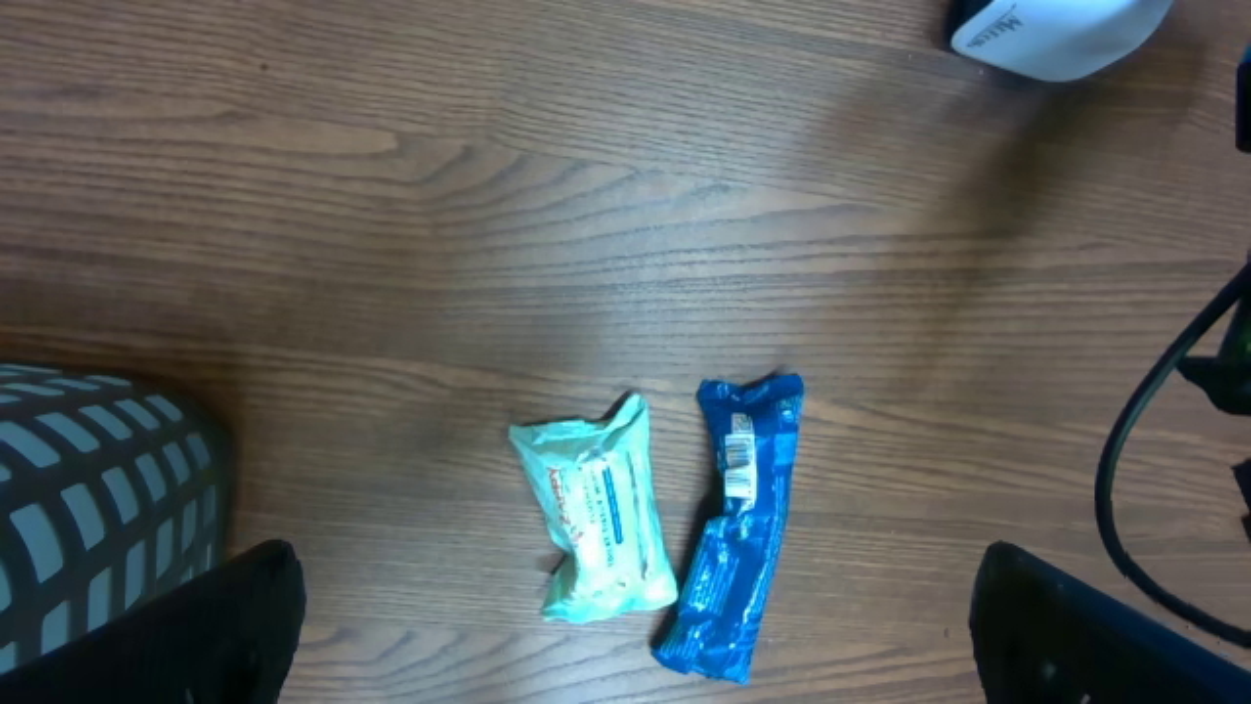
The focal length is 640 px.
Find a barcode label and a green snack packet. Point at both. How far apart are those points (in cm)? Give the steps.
Barcode label: pixel (739, 442), depth: about 36.0 cm
Green snack packet: pixel (583, 456), depth: about 34.8 cm
Gap across the image: about 8.8 cm
Depth gap = 36.0 - 34.8 = 1.2 cm
Distance = sqrt(gap across the image^2 + depth gap^2) = sqrt(8.8^2 + 1.2^2) = 8.9 cm
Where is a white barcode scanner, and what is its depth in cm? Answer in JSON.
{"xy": [1048, 40], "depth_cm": 34.2}
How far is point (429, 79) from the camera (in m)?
0.340
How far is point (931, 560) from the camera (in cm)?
42.0
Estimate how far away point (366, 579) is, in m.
0.371
